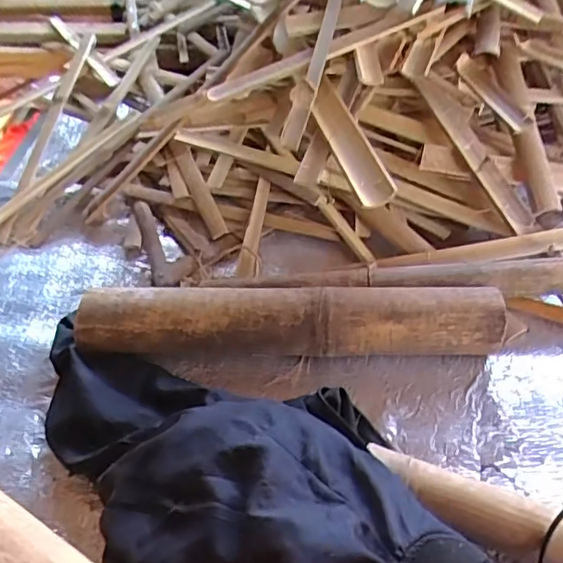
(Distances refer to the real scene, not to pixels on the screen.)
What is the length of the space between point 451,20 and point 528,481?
66.2 cm

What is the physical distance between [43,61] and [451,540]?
1.26 metres

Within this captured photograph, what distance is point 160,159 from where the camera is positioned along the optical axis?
1.00 meters

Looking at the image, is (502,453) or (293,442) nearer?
(293,442)

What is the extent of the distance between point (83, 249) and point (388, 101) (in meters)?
0.55

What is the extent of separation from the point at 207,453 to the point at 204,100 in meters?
0.51

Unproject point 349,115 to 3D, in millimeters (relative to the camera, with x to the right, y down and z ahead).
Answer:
(101, -249, 876)

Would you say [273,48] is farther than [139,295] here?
Yes

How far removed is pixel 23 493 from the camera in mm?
663

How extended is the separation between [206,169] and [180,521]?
0.65 meters

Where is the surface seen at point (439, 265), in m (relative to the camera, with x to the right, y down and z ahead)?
(0.215, -0.022, 0.797)

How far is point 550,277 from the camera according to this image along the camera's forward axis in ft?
2.47

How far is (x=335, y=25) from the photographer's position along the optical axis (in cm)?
86.0

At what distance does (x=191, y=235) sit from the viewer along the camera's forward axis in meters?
0.93

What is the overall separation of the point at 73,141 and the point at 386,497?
0.97 meters

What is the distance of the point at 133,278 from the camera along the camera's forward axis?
2.928 feet

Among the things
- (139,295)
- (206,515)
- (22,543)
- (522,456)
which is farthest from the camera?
(139,295)

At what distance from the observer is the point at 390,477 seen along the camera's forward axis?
0.53 metres

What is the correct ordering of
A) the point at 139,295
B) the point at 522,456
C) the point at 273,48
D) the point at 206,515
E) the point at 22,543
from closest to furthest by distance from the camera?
the point at 22,543, the point at 206,515, the point at 522,456, the point at 139,295, the point at 273,48

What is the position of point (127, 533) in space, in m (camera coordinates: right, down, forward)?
(-0.135, 0.220, 0.513)

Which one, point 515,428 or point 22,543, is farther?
point 515,428

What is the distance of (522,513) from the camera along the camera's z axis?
0.55 metres

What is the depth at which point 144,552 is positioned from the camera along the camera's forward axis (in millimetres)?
491
